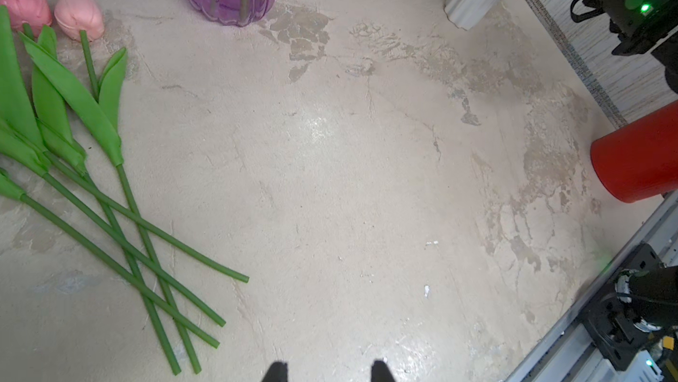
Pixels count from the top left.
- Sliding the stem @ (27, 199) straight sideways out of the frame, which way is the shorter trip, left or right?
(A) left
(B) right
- A
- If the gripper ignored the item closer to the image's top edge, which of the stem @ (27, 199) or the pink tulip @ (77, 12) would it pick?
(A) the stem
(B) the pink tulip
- A
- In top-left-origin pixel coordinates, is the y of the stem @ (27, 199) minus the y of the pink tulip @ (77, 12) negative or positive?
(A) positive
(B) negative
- A
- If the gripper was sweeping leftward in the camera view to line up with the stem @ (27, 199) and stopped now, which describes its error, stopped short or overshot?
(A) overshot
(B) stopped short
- B
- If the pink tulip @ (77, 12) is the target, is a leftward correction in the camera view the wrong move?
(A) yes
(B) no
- B
